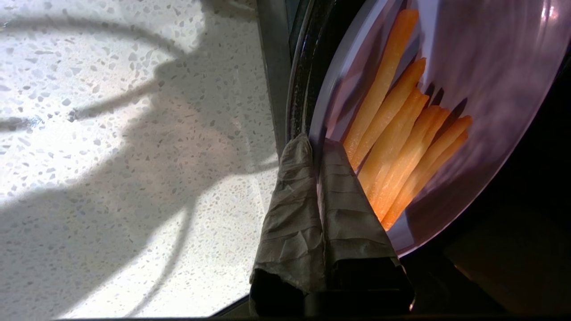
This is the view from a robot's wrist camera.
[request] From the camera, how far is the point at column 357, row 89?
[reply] 6.0 inches from the camera.
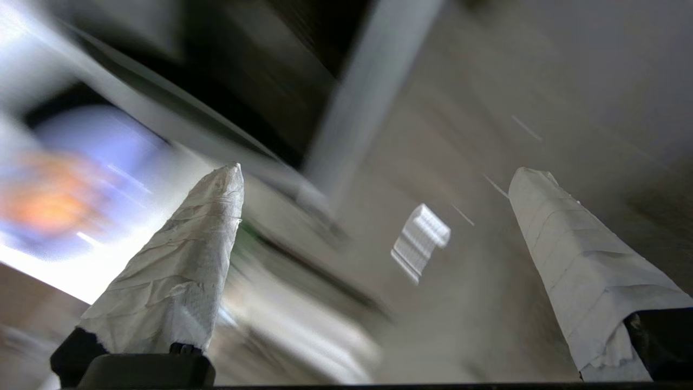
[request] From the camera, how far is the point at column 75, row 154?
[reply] 15.6 inches from the camera.
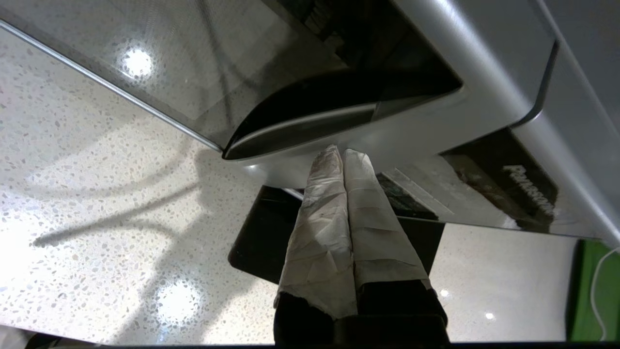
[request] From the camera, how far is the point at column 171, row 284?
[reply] 12.4 inches from the camera.
